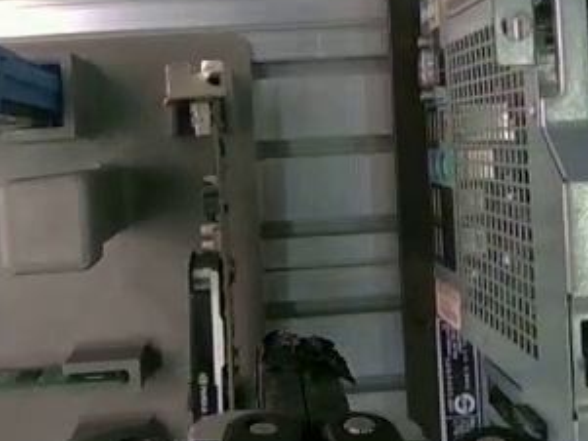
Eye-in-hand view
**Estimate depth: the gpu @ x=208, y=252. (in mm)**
312 mm

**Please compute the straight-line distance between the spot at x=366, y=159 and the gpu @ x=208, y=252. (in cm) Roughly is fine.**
11 cm

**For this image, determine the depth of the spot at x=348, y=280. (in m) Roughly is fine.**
0.39 m

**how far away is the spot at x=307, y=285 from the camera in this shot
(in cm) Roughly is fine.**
39 cm

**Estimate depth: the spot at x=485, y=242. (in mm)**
295 mm

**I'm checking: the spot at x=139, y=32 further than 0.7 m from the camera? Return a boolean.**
false

